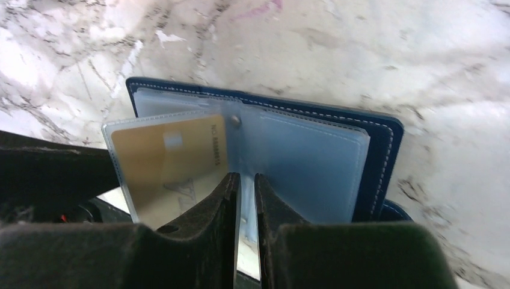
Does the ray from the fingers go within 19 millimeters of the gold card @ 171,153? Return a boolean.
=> false
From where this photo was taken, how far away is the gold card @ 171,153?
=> 133 millimeters
